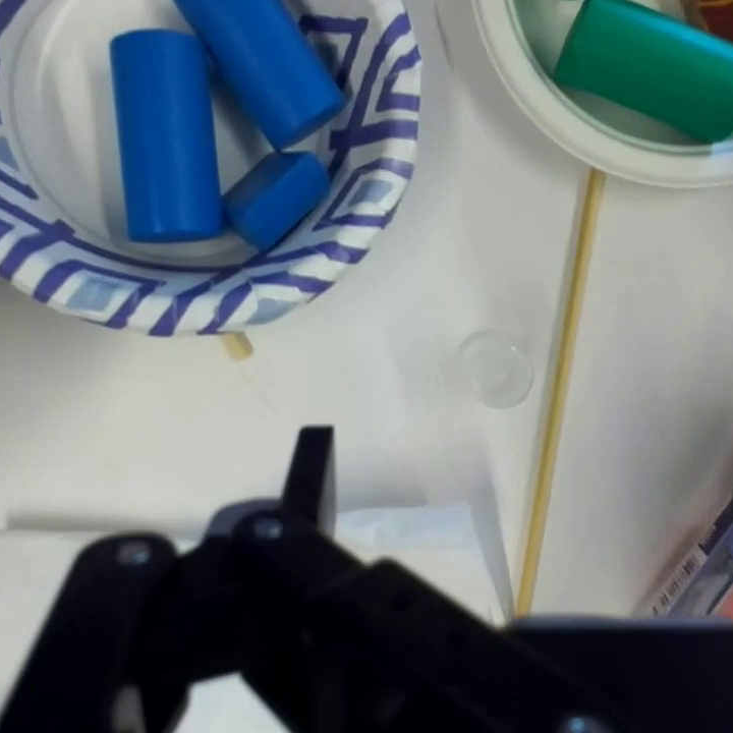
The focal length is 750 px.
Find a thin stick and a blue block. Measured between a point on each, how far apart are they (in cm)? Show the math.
Thin stick: at (589, 207), depth: about 27.5 cm
Blue block: at (282, 189), depth: about 23.3 cm
Gap across the image: about 10.7 cm
Depth gap = 27.5 - 23.3 = 4.2 cm
Straight-line distance = sqrt(gap across the image^2 + depth gap^2) = sqrt(10.7^2 + 4.2^2) = 11.5 cm
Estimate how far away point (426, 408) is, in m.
0.28
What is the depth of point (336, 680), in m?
0.10
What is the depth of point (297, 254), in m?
0.23
